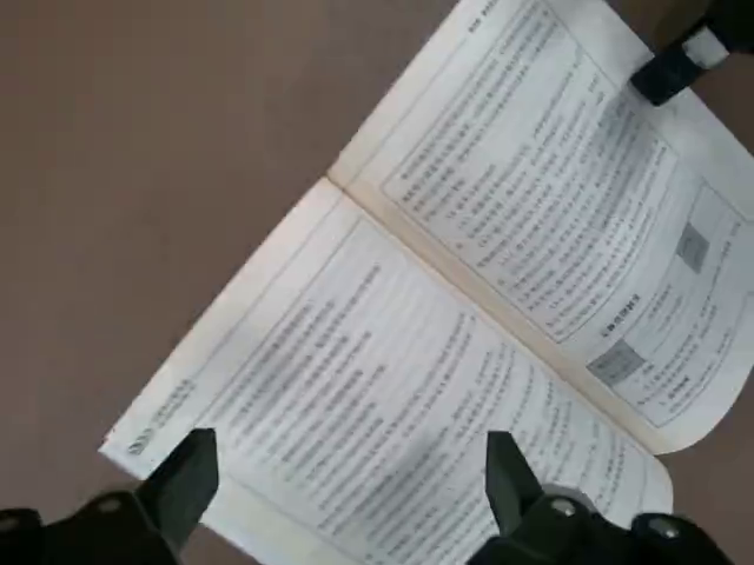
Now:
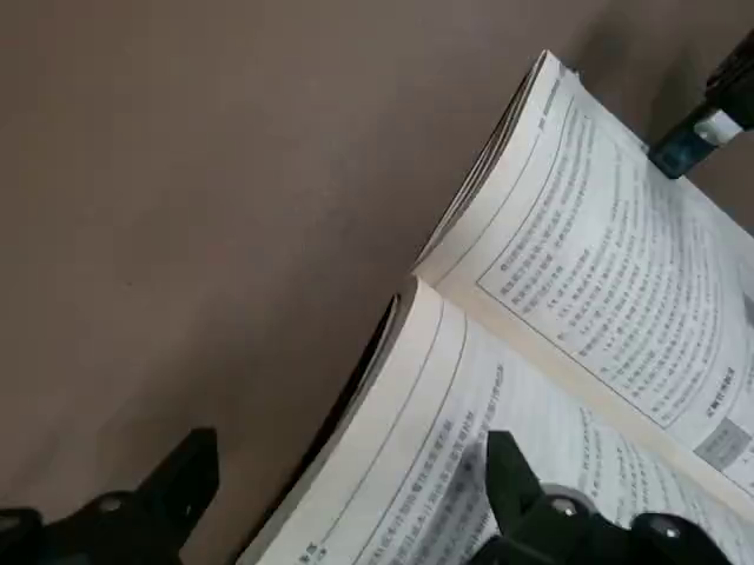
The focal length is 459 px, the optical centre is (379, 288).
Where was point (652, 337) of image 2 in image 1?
[553, 257]
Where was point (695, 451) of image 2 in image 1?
[587, 367]
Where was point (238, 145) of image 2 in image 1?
[174, 44]
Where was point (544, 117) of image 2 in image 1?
[482, 17]
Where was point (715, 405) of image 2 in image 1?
[612, 327]
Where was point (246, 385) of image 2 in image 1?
[173, 257]
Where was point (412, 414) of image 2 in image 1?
[276, 295]
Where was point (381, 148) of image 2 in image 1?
[315, 48]
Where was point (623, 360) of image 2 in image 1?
[520, 276]
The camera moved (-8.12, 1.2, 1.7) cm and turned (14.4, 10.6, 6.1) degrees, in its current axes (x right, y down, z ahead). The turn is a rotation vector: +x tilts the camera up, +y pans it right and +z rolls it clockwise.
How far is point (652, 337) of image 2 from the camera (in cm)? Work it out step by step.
Match in image 1: (553, 257)
Lens distortion: small
Corrected for the turn = (553, 257) rotated by (-14.4, -10.6, -6.1) degrees = (464, 359)
Disparity in x = 464 - 652 = -188 px
Pixels from centre = 464 - 379 = 85 px
Depth = (focal length * move right - pixels from centre * move ahead) / disparity = (459 * (-8.12) - 85 * 1.7) / (-188) = (-3727.08 - 144.5) / (-188) = -3871.58 / (-188) = 20.6 cm
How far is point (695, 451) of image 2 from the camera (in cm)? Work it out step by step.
Match in image 1: (587, 367)
Lens distortion: small
Corrected for the turn = (587, 367) rotated by (-14.4, -10.6, -6.1) degrees = (515, 465)
Disparity in x = 515 - 695 = -180 px
Pixels from centre = 515 - 379 = 136 px
Depth = (focal length * move right - pixels from centre * move ahead) / disparity = (459 * (-8.12) - 136 * 1.7) / (-180) = (-3727.08 - 231.2) / (-180) = -3958.28 / (-180) = 22.0 cm
